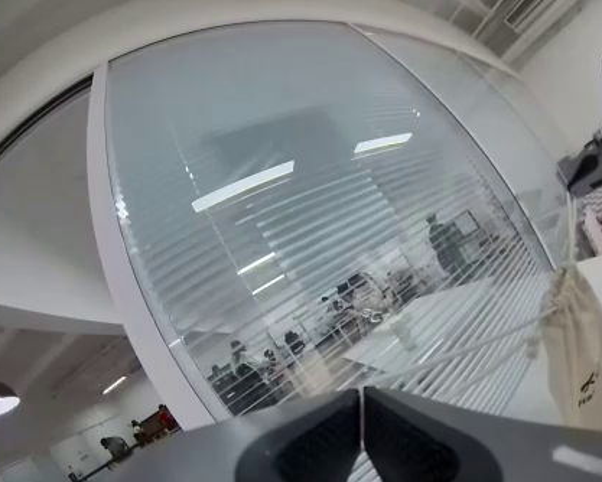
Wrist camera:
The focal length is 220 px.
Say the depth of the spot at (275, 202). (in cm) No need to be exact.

44

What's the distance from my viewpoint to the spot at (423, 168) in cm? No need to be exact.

55

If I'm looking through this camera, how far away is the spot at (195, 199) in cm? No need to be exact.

42

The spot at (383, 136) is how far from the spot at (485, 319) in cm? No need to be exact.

56

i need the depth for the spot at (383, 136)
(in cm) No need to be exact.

57

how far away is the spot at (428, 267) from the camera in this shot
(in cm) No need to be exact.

43

